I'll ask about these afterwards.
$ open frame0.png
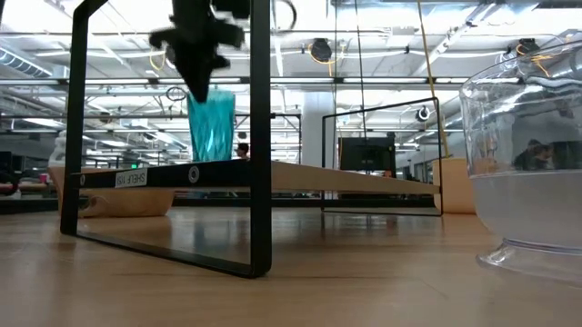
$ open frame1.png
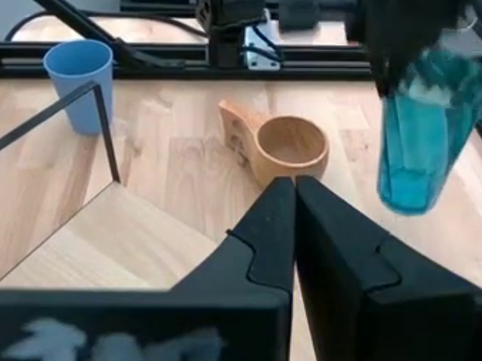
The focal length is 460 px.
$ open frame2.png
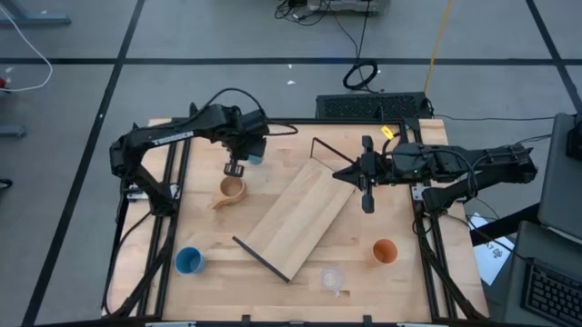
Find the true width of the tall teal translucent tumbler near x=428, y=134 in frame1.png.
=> 8.5 cm
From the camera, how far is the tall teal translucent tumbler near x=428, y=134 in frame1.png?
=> 42.4 cm
